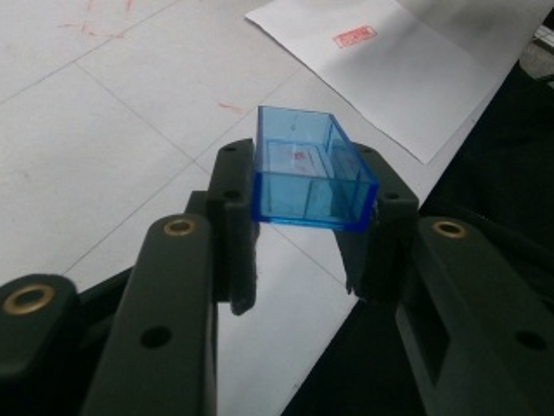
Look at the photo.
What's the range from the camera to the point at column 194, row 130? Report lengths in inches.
8.0 inches
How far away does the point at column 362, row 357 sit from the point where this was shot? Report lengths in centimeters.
17.2 centimeters
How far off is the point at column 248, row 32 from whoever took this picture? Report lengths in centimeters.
24.4 centimeters
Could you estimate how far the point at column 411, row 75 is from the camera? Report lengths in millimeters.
256 millimeters
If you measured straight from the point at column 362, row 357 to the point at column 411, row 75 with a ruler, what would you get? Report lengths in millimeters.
186 millimeters
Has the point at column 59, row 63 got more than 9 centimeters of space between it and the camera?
Yes
